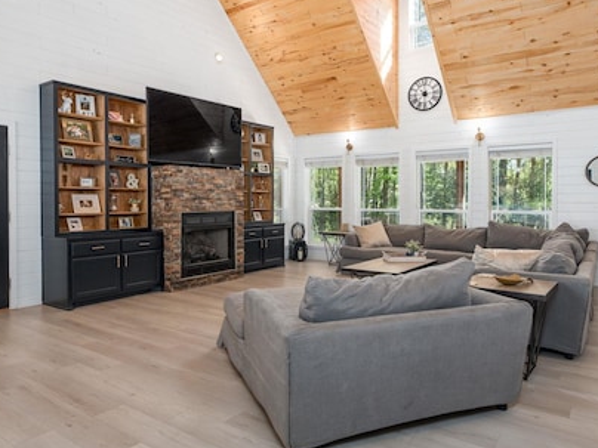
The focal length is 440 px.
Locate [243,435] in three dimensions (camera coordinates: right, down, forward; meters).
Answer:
(-0.29, 1.10, 2.34)

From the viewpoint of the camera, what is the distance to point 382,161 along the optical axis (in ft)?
27.2

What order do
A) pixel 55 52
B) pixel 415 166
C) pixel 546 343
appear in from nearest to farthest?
pixel 546 343
pixel 55 52
pixel 415 166

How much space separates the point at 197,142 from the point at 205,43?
183 centimetres

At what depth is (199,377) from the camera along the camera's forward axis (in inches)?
121

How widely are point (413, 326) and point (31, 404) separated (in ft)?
7.51

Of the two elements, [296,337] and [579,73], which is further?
[579,73]

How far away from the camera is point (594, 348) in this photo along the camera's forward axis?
11.8 ft

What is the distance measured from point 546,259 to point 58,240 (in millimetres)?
4978

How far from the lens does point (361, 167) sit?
860 cm

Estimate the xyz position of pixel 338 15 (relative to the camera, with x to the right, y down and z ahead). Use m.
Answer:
(0.59, -3.10, 6.44)

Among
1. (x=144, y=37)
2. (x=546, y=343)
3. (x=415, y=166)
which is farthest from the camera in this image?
(x=415, y=166)

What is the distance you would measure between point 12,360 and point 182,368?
1.36m

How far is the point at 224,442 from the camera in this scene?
7.47 ft

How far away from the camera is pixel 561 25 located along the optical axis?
5.29 m

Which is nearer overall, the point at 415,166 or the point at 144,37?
the point at 144,37

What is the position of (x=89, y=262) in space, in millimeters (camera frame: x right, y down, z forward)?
(-2391, 434, 5123)

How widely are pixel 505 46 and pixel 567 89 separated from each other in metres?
1.14

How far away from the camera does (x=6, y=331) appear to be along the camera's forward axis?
4187 mm

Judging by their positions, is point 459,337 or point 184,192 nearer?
point 459,337

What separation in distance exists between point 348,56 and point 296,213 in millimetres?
3502

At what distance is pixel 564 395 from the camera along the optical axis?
2.77m

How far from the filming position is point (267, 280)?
682 centimetres
